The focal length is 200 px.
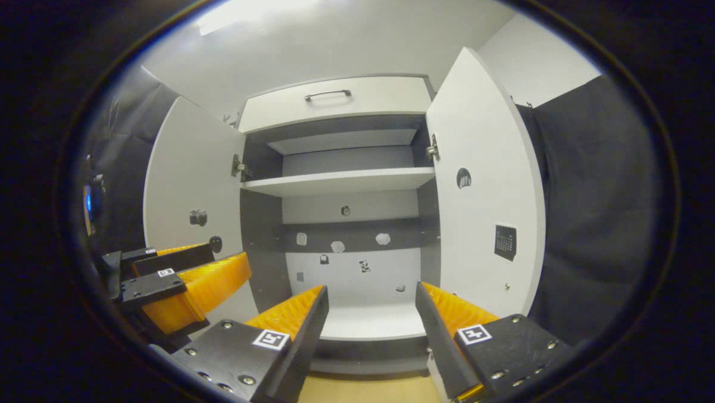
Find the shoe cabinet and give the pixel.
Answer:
(343,185)

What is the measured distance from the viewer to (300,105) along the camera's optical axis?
1.124 ft

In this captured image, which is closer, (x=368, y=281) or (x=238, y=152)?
(x=238, y=152)

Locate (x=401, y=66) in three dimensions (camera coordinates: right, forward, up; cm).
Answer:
(24.7, 85.9, 93.2)

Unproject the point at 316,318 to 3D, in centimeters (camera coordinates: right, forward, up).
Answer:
(-2.8, 10.1, -8.6)

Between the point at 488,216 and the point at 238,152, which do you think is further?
the point at 238,152

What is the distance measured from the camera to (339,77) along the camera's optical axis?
347 mm

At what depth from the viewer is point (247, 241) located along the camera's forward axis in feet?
1.23

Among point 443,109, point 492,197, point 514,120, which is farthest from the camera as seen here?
point 443,109

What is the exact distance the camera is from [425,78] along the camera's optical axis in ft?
1.11

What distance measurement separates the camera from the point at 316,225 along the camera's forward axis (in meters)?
0.58

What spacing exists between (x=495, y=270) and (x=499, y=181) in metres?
0.12

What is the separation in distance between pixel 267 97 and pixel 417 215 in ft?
1.83

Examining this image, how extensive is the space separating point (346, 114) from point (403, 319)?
1.986 ft

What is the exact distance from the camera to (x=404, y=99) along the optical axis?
1.082 feet

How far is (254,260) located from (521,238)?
501mm

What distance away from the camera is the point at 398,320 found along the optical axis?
439 millimetres

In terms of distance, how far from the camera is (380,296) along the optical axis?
554 mm
